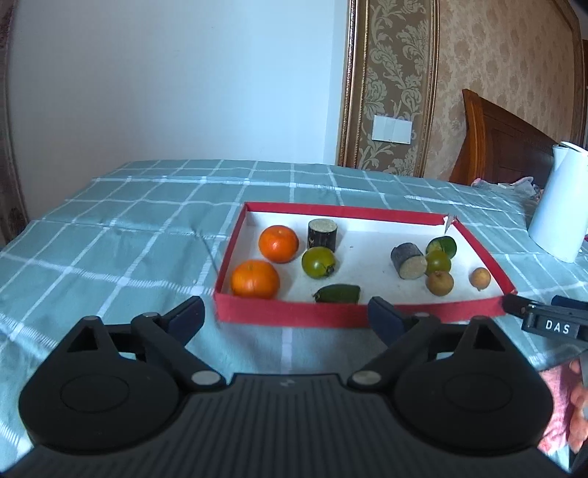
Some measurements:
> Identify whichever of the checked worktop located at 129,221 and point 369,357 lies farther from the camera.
The checked worktop located at 129,221.
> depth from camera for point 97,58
About 59.0 centimeters.
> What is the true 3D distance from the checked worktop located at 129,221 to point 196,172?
About 24.7 centimeters.
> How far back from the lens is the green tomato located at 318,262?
About 26.6 centimeters.
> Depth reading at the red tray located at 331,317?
About 21.3 centimeters.
